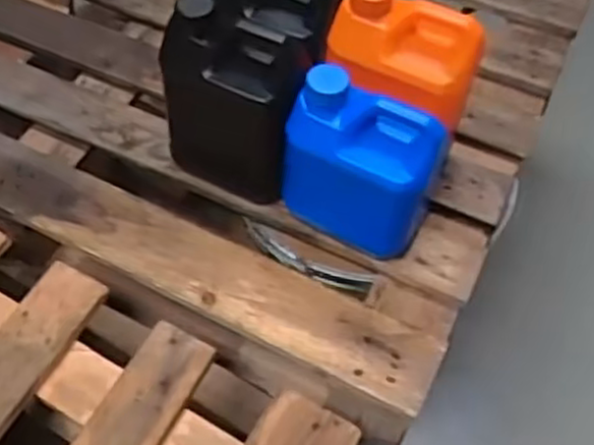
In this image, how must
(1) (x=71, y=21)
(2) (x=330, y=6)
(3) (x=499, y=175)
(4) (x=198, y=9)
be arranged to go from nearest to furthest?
(4) (x=198, y=9) → (2) (x=330, y=6) → (3) (x=499, y=175) → (1) (x=71, y=21)

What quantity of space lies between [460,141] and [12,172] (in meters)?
0.582

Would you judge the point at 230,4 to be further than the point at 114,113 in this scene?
No

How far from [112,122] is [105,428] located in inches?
16.06

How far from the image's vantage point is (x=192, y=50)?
775 mm

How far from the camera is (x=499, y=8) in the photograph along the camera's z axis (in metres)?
1.140

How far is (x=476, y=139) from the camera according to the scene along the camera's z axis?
0.998m

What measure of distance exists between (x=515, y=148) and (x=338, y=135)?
34.5 centimetres

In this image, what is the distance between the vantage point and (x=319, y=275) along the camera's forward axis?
0.918 m

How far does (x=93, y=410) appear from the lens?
2.525ft

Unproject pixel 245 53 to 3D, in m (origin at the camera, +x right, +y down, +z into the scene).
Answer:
(-0.055, -0.179, 0.772)

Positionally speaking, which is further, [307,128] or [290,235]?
[290,235]

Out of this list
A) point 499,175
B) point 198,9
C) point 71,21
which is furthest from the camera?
point 71,21

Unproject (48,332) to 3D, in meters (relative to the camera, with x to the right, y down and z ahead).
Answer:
(-0.273, 0.121, 0.796)

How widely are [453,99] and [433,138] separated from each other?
0.292 ft

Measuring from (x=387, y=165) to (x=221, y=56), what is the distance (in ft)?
0.684

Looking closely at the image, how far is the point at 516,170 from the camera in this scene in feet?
3.196

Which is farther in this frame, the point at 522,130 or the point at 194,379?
the point at 522,130

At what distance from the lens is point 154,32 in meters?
1.089

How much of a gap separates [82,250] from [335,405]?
0.350 metres

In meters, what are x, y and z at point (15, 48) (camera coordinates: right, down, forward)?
(-0.425, -0.263, 1.069)

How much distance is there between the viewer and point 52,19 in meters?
1.088

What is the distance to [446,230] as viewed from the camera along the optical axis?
2.988 feet
